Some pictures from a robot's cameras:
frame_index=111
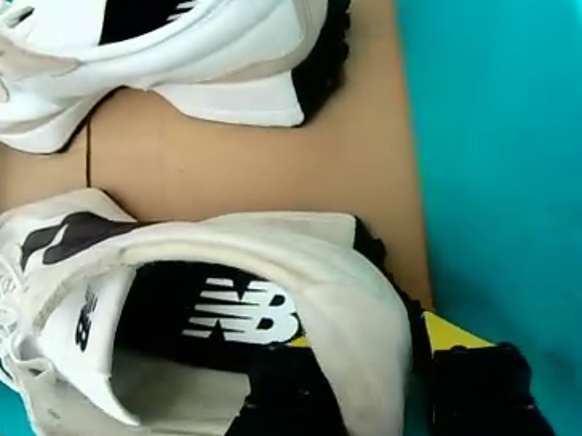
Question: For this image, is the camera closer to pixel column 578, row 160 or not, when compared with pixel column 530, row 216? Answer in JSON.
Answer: {"result": true}

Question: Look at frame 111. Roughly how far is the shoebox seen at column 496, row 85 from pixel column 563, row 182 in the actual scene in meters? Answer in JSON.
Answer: {"result_m": 0.041}

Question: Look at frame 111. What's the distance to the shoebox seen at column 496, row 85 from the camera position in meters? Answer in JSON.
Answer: {"result_m": 0.082}

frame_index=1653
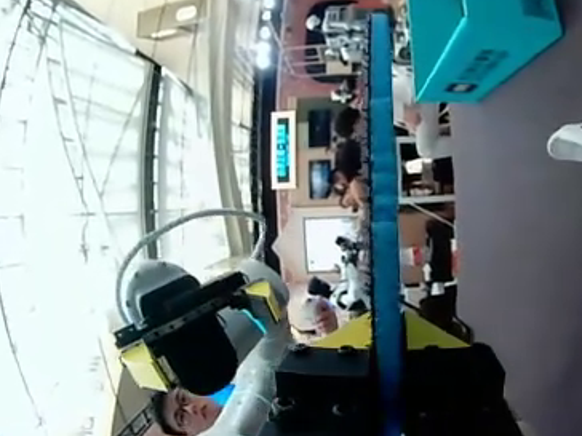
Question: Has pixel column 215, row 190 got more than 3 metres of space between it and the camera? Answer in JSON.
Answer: {"result": true}

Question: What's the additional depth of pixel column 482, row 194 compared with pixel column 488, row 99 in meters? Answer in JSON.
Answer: {"result_m": 0.083}

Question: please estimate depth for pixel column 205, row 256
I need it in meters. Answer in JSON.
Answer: {"result_m": 7.043}

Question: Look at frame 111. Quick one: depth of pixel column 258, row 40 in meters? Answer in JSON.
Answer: {"result_m": 0.104}

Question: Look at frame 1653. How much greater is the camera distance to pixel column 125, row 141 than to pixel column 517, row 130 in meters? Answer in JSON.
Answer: {"result_m": 5.150}

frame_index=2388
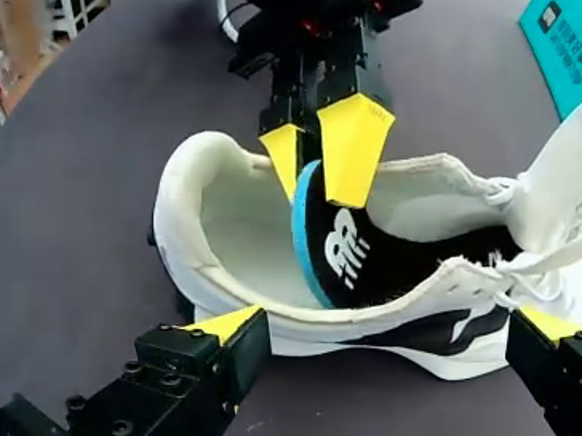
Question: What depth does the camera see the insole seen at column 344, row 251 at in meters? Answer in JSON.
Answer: {"result_m": 0.129}

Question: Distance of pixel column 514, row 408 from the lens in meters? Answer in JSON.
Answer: {"result_m": 0.171}

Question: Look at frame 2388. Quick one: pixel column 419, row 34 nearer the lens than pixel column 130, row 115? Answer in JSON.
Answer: {"result": false}

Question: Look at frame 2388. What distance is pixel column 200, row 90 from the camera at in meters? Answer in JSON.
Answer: {"result_m": 0.286}

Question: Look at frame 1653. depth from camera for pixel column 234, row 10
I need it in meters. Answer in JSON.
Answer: {"result_m": 6.011}

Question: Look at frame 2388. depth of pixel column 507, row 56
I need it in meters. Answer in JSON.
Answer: {"result_m": 0.376}

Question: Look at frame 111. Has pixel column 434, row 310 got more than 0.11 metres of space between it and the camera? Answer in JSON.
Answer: {"result": true}

